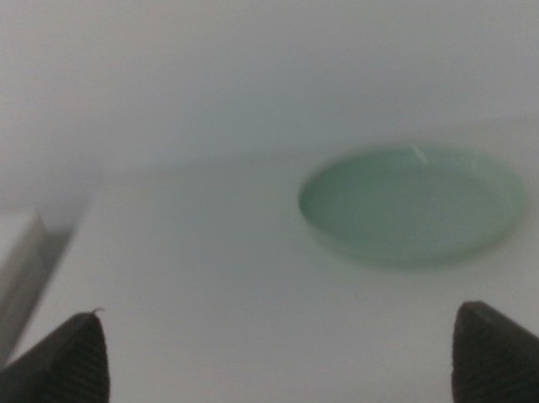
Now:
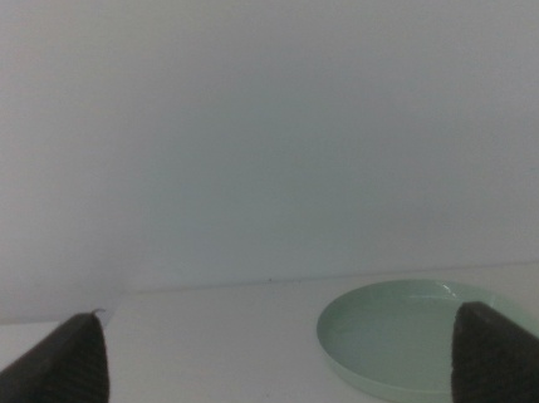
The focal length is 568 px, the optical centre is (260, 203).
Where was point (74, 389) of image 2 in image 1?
on the gripper
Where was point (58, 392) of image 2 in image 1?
on the gripper
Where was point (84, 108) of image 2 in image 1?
[57, 38]
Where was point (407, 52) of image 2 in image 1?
out of view
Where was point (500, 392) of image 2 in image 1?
on the gripper
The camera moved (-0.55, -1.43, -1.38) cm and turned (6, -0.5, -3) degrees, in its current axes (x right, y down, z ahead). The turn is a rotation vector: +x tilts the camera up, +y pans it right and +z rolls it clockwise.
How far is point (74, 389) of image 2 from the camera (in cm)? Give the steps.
Same point in image 1: it moves with the camera, so can't triangulate
Estimated depth ≈ 10.1 cm
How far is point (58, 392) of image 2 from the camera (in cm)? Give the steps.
Same point in image 1: it moves with the camera, so can't triangulate
Estimated depth ≈ 9.4 cm
